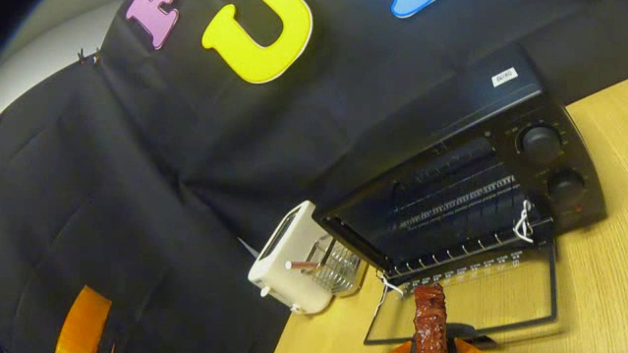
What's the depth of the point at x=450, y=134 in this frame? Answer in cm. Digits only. 25.7
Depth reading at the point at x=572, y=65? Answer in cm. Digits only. 37.8
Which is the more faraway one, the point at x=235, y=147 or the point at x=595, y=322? point at x=235, y=147
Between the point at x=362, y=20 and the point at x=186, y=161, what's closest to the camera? point at x=362, y=20
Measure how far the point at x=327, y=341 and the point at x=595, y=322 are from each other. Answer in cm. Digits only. 43.7
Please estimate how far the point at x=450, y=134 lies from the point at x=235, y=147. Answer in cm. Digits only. 72.5
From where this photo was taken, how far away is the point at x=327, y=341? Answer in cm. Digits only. 48.6
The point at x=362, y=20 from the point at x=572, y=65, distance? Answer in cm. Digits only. 40.0
